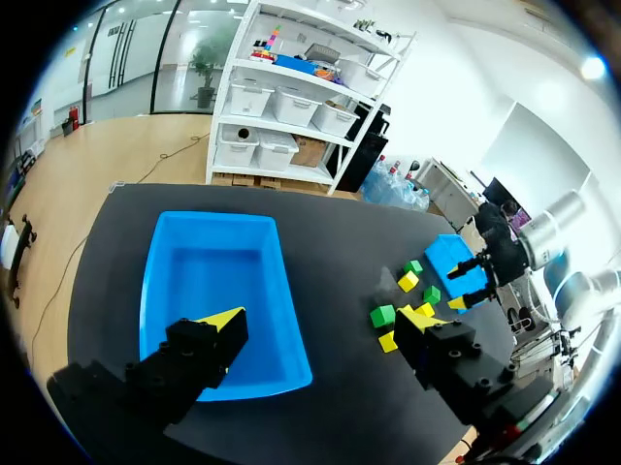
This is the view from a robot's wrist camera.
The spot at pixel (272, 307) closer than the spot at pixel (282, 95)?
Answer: yes
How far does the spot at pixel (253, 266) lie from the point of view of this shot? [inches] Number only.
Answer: 12.0
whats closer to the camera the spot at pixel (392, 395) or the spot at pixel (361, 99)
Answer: spot at pixel (392, 395)
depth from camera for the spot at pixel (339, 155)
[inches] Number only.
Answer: 68.3
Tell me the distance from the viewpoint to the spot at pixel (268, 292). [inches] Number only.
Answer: 10.8
